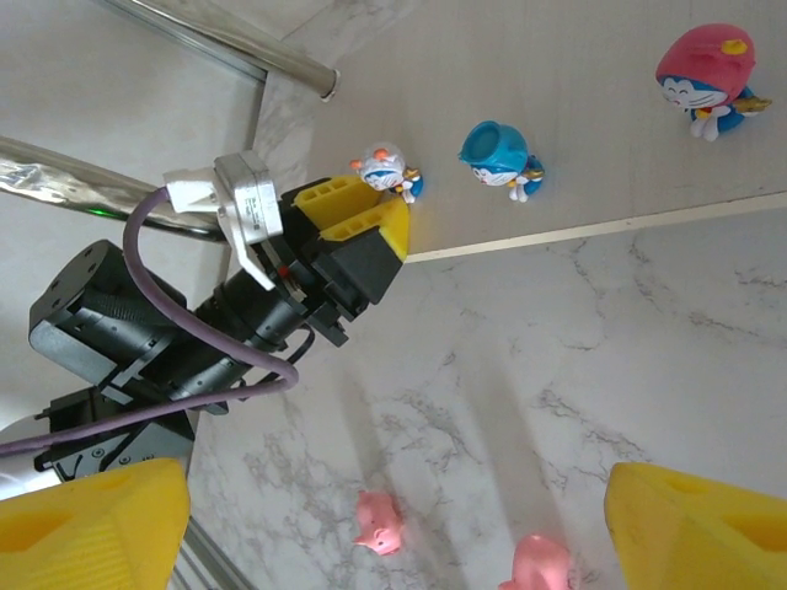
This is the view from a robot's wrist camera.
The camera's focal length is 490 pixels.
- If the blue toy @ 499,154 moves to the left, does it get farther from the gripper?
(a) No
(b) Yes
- a
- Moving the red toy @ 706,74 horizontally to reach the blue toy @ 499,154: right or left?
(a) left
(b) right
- a
